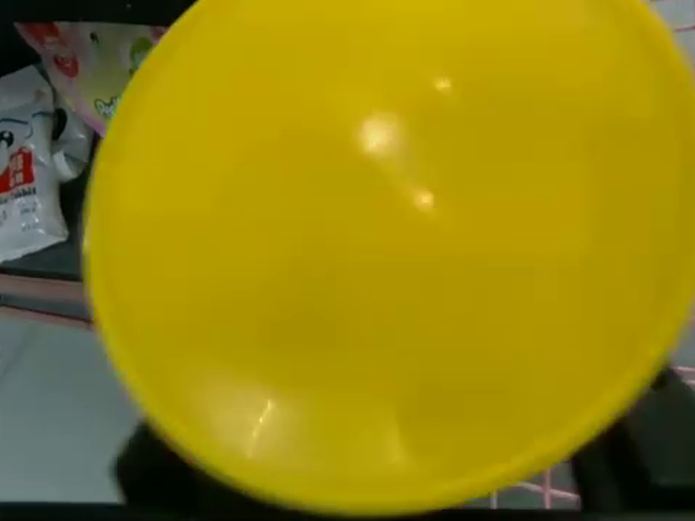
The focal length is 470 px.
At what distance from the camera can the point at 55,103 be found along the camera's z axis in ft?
1.894

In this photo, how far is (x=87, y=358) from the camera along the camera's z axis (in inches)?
47.13

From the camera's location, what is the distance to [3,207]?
0.582 m

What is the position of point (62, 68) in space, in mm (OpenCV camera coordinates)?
(-195, -132, 338)

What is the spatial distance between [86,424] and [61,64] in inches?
42.09

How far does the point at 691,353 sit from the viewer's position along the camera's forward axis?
74.6 cm

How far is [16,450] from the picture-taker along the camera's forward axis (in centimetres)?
126.5

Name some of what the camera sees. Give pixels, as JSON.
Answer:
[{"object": "lid", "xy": [401, 246]}]

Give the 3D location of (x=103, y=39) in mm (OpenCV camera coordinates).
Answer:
(-144, -131, 291)

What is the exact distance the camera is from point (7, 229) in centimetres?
58.3

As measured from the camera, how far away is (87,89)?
33.3 centimetres

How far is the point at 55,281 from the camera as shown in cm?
56.2
